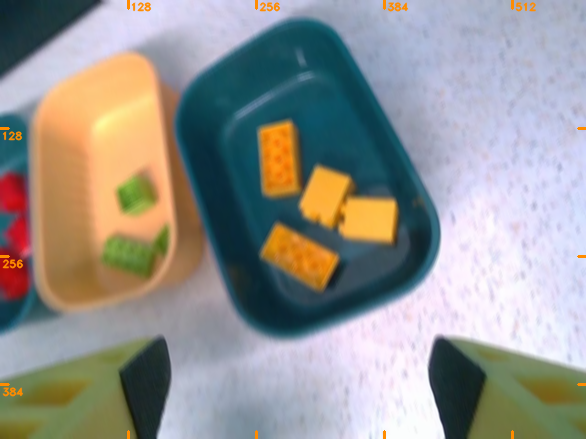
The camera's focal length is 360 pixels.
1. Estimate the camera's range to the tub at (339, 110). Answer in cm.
33.8
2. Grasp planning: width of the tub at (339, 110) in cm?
16.2
